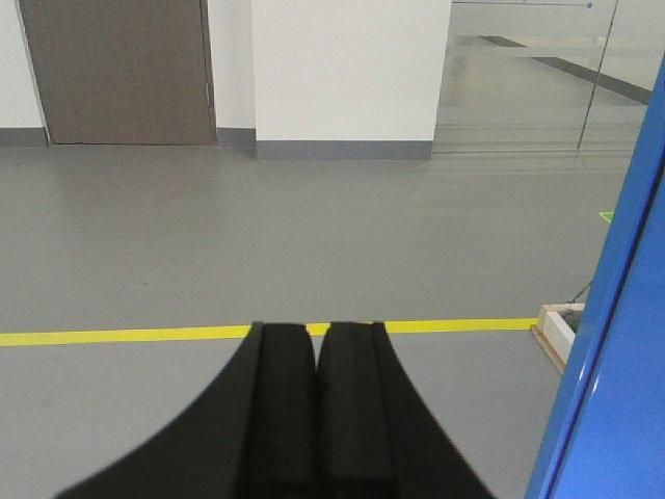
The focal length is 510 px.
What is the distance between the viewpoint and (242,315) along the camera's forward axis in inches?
61.37

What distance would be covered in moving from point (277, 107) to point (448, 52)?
912mm

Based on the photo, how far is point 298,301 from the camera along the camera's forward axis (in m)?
1.624

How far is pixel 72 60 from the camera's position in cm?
267.7

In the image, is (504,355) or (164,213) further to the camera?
(164,213)

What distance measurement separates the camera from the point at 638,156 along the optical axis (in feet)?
1.491

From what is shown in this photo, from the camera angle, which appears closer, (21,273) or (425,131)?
(21,273)

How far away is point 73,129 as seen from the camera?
9.344 feet

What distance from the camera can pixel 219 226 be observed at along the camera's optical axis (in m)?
2.068

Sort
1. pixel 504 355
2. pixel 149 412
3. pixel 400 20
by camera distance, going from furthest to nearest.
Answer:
pixel 400 20 > pixel 504 355 > pixel 149 412

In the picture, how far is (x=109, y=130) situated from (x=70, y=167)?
14.54 inches

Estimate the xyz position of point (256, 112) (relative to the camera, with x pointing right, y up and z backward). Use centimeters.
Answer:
(-32.7, 59.4, -264.3)

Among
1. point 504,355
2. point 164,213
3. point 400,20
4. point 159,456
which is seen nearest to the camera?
point 159,456

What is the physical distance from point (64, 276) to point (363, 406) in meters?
1.868

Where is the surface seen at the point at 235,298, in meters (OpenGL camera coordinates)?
(-0.268, -0.225, -1.636)

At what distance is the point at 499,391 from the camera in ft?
4.285

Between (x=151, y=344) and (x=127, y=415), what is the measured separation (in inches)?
9.81

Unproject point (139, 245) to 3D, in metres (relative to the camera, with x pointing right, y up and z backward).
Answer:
(-0.670, -0.065, -1.921)

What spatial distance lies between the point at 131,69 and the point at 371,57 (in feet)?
4.131

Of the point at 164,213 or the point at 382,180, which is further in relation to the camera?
the point at 382,180

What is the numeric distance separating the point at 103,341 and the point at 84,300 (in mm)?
224

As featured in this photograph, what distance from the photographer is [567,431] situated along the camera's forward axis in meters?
0.603

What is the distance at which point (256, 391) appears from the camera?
0.090m
